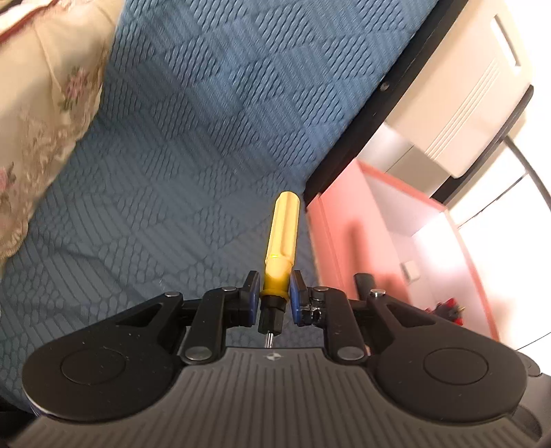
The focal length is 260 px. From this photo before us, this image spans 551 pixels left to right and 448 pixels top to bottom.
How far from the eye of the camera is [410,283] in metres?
0.441

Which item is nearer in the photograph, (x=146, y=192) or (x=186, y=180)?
(x=146, y=192)

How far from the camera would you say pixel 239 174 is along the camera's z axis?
15.23 inches

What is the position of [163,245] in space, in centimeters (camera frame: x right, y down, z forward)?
(-12.1, 3.0, 25.8)

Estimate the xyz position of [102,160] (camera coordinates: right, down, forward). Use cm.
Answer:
(-22.3, -7.4, 27.2)

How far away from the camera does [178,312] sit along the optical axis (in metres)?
0.083

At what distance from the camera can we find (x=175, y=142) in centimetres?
34.6

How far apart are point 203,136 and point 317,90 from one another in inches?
6.89

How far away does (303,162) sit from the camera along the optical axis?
0.405 m

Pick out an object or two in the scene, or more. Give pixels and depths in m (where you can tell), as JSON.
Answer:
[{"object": "yellow-handled screwdriver", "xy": [281, 238], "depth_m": 0.149}, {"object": "floral cushion", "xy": [38, 114]}, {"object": "blue quilted cover", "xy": [179, 145], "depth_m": 0.349}]

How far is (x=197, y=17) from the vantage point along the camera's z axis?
234mm

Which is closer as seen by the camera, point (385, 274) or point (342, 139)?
point (385, 274)

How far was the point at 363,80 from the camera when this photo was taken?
1.002 ft

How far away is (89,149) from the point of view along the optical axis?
267 millimetres

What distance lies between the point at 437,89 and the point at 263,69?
26.6cm

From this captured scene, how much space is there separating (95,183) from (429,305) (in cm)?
60.6

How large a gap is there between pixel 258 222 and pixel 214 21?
0.899 feet

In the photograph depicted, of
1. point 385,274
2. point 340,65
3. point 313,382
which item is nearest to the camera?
point 313,382
